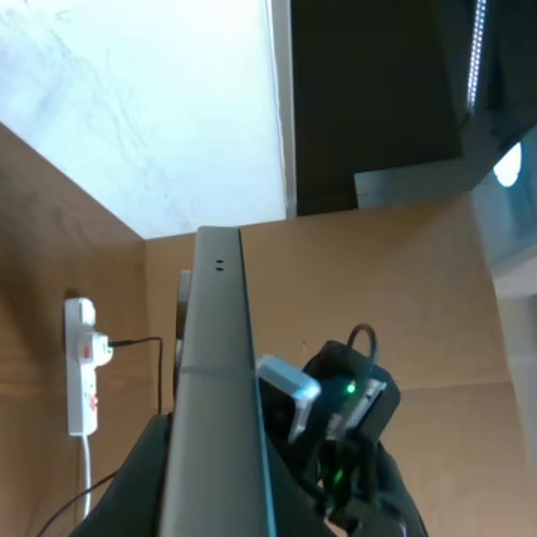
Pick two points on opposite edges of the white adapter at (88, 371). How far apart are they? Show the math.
Real span ~ 20.4 cm
Edge pixels: (88, 300), (88, 434)
Span in the image = 434 - 300 = 134 px
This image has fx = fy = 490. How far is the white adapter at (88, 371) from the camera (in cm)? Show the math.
Depth = focal length * real span / span in the image = 490 * 20.4 / 134 = 74.6 cm
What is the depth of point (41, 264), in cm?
69.8
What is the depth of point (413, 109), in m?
0.804
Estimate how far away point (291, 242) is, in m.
1.111
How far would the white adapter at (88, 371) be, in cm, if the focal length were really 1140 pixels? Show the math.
Depth = focal length * real span / span in the image = 1140 * 20.4 / 134 = 173.6 cm
